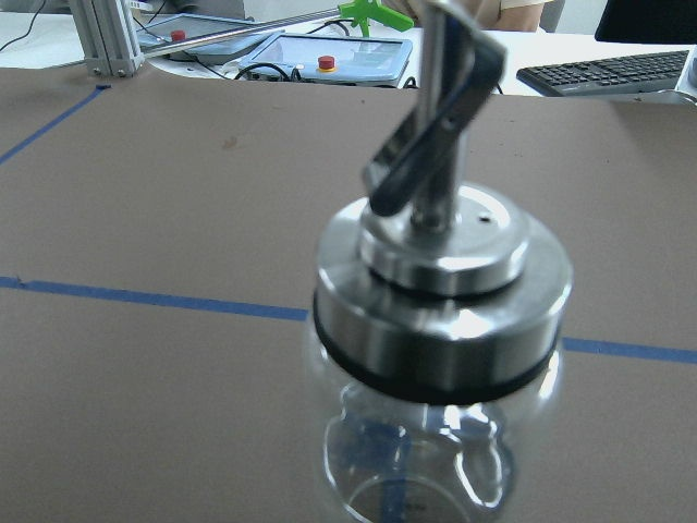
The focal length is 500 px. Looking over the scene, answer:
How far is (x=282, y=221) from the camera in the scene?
402 millimetres

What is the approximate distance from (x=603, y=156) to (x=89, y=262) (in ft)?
1.520

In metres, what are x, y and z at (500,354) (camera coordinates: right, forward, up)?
(0.040, 0.134, -0.025)

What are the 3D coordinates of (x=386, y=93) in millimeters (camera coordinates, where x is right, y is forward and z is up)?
(44, 618, 204)

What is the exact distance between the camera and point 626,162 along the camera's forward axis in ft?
1.573

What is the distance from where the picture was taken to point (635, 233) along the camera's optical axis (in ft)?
1.278

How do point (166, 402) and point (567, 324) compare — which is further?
point (567, 324)

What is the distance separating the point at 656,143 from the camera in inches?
20.18

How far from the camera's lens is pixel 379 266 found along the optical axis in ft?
0.466

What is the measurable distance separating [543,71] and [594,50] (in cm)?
24.1

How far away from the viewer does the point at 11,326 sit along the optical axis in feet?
1.021

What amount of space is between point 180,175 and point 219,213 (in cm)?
7.8

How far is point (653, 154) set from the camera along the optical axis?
1.619 ft

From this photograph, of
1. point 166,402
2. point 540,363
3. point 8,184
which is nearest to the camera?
point 540,363

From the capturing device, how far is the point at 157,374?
283mm

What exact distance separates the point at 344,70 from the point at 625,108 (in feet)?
1.575

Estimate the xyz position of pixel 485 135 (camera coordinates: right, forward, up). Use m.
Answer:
(0.141, 0.525, 0.130)

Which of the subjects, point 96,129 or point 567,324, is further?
point 96,129

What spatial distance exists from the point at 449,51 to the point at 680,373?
0.870 ft

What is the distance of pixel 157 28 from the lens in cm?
109.7

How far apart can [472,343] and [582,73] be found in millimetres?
951

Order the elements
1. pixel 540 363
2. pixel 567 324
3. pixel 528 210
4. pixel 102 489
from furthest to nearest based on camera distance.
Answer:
pixel 528 210 → pixel 567 324 → pixel 102 489 → pixel 540 363

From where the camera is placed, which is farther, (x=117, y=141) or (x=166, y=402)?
(x=117, y=141)
